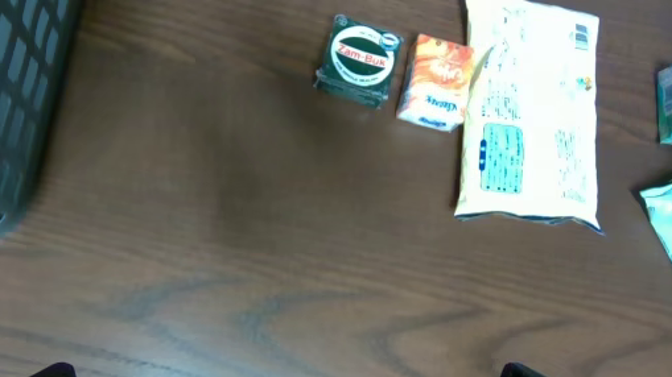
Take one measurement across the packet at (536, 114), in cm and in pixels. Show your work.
Real size ≈ 11.6 cm
Opposite edges: (466, 111), (595, 117)
Size in the image = sqrt((595 - 466)^2 + (117 - 111)^2) = 129 px
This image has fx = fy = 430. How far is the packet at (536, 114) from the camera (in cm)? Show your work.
Distance from the camera = focal length * real size / size in the image = 430 * 11.6 / 129 = 38.7 cm
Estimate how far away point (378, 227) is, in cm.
37.0
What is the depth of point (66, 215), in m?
0.341
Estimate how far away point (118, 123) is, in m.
0.356
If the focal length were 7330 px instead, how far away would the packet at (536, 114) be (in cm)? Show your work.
Distance from the camera = focal length * real size / size in the image = 7330 * 11.6 / 129 = 659.1 cm
